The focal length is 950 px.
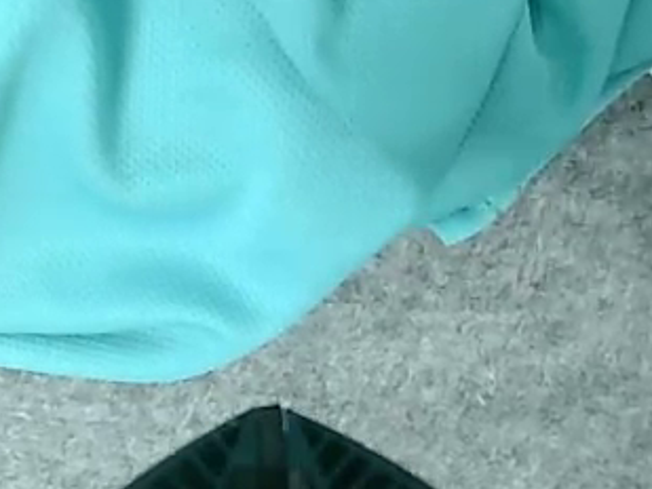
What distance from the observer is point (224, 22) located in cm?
16.6

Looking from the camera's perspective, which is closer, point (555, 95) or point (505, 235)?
point (555, 95)

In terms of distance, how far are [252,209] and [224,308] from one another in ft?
0.075

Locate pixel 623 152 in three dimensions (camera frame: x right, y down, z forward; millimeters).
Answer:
(61, -19, 195)

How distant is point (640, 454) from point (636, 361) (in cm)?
2.4

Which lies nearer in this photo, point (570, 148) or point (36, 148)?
point (36, 148)

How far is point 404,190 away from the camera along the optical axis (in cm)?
17.2

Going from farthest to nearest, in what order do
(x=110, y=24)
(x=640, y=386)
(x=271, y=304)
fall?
(x=640, y=386)
(x=271, y=304)
(x=110, y=24)

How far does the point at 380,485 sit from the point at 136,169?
86 millimetres

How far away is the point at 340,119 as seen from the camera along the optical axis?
16.4 cm

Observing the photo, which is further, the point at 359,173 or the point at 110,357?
the point at 110,357

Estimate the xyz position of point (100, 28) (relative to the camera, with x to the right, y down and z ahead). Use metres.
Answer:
(-0.038, -0.036, 0.161)

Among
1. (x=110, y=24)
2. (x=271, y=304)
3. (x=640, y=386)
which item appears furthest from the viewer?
(x=640, y=386)

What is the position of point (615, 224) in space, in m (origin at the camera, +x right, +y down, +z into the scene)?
(0.061, -0.004, 0.200)

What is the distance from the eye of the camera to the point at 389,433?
0.710 feet

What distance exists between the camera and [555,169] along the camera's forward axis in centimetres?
19.6

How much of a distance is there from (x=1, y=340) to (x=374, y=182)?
0.287 ft

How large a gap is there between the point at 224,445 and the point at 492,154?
0.079m

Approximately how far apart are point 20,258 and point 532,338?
0.109 metres

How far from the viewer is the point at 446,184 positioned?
0.176m

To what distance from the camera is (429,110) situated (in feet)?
0.535

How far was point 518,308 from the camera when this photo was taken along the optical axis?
0.207m

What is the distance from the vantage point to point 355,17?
158 millimetres
